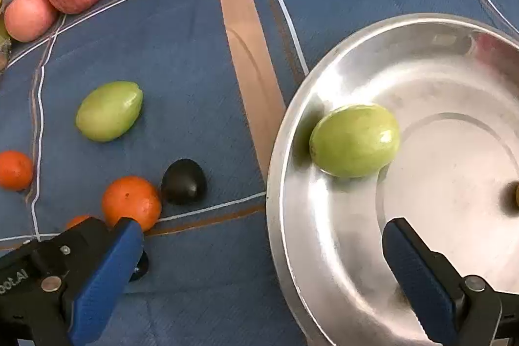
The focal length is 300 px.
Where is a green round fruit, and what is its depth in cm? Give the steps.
Position in the image: (358, 139)
Endpoints: (351, 106), (358, 177)
Span in the image = √((358 - 351)² + (177 - 106)²) = 71 px
Actual span ≈ 3.6 cm
Distance from the camera = focal length × actual span / span in the image = 300 × 3.6 / 71 = 15.2 cm
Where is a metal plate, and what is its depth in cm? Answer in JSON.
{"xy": [483, 115], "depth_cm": 16.6}
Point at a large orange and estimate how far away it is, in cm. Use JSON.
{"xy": [130, 196], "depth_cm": 15.9}
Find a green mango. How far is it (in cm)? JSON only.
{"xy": [108, 110], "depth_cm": 18.1}
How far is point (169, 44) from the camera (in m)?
0.221
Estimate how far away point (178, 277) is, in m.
0.162
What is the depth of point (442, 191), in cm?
15.6
